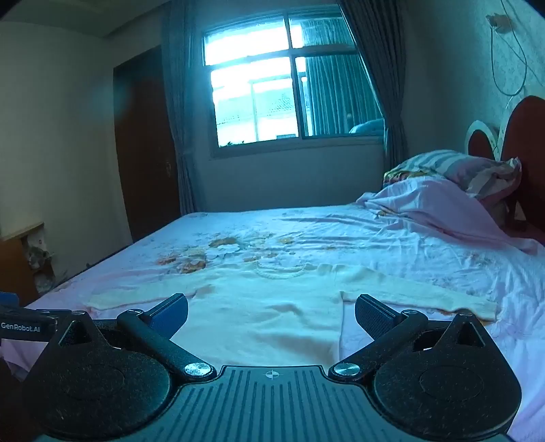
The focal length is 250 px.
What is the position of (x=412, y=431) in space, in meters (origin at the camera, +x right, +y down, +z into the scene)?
(0.028, 0.039, 0.033)

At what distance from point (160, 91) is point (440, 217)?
2.69m

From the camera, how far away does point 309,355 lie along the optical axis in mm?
399

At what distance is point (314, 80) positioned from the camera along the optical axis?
2081mm

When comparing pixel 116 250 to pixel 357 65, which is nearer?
pixel 357 65

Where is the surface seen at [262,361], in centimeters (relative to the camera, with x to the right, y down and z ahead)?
(-1.7, 21.8, 39.9)

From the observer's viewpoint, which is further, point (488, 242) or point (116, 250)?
point (116, 250)

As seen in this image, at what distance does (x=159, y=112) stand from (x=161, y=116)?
0.06m

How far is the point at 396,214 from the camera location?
1.02 m

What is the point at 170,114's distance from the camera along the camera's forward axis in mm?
2116

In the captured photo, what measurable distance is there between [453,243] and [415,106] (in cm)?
167.2

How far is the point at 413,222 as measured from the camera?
908 millimetres

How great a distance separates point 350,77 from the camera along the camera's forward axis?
6.581ft

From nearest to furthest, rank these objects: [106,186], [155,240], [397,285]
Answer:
[397,285] < [155,240] < [106,186]

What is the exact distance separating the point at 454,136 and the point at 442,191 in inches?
42.77

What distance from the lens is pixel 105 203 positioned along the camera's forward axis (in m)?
2.46

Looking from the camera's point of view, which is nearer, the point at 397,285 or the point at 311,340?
the point at 311,340

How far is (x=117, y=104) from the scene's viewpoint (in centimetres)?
235.5

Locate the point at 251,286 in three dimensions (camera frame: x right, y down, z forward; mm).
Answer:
(-56, 136, 664)

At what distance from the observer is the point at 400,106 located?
176.4 centimetres

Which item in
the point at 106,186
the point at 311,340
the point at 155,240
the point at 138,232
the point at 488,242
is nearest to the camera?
the point at 311,340

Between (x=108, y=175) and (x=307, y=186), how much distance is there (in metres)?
2.26

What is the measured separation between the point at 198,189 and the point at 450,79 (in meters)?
2.42
